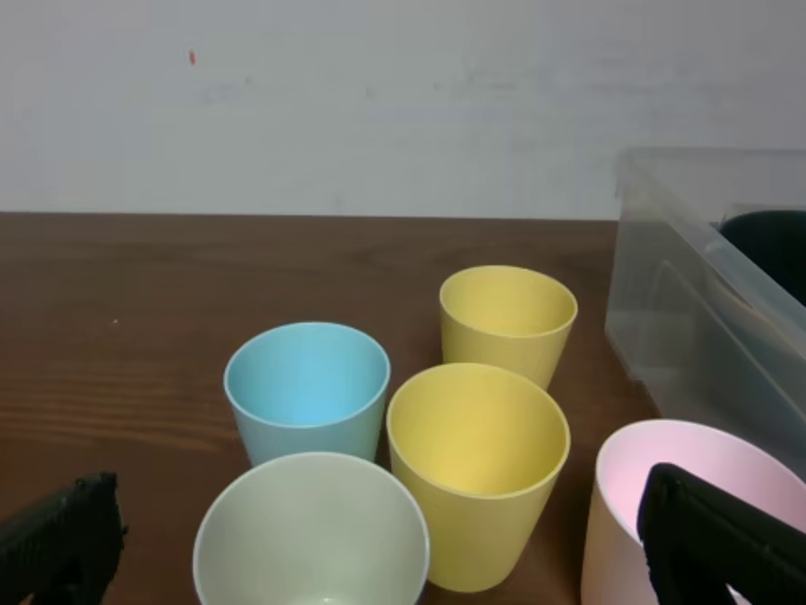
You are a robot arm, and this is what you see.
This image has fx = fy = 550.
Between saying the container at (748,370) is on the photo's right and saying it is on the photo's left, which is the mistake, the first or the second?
the second
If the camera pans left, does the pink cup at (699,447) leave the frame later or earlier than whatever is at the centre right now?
earlier
